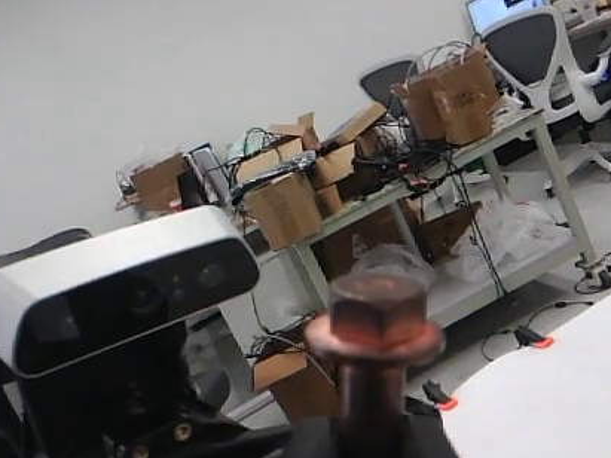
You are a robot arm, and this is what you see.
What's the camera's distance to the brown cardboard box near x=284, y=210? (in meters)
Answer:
Its depth is about 2.227 meters.
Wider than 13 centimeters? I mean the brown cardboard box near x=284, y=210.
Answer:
Yes.
